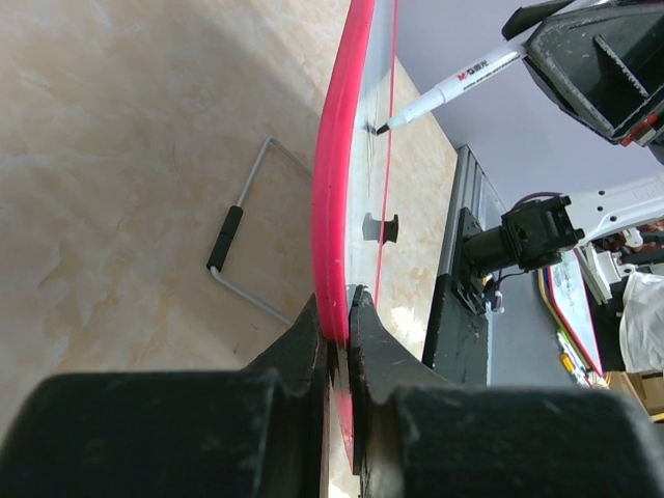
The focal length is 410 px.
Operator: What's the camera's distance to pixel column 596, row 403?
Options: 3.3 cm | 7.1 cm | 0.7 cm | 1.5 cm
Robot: 3.3 cm
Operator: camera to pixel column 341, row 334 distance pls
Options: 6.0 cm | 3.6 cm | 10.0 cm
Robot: 10.0 cm
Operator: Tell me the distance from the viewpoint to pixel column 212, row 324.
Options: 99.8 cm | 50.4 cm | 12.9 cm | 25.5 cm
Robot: 25.5 cm
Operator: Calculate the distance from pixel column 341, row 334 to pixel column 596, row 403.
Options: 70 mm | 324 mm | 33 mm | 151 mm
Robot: 70 mm
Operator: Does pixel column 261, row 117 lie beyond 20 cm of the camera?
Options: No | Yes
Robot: Yes
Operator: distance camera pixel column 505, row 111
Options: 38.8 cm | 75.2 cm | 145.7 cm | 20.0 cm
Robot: 75.2 cm
